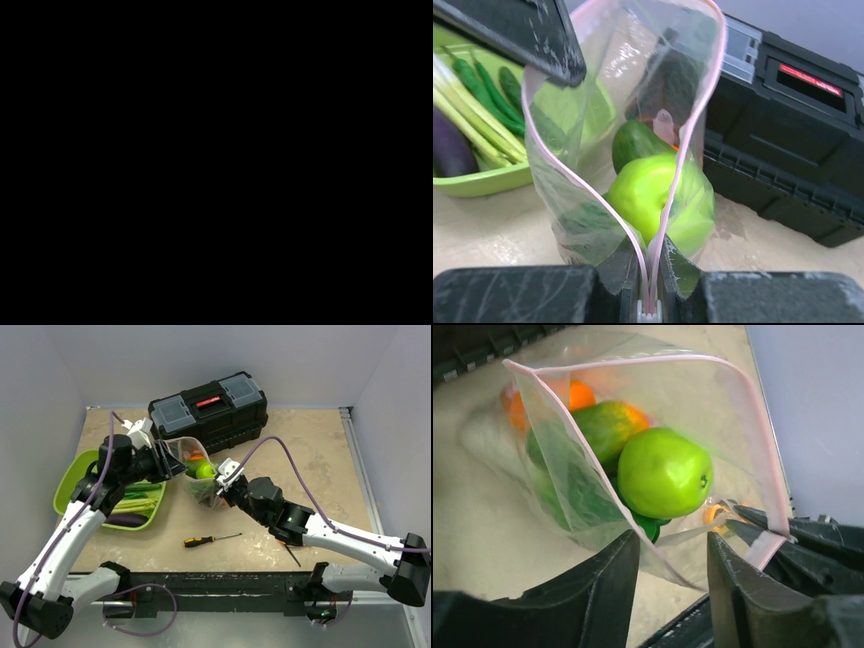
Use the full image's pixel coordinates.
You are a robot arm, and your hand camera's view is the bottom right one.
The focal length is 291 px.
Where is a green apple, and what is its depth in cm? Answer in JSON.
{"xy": [664, 473], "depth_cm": 20.5}
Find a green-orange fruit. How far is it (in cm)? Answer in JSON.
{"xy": [607, 426], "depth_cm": 21.7}
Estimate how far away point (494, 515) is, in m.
0.33
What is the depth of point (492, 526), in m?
0.33
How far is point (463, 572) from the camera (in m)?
0.31
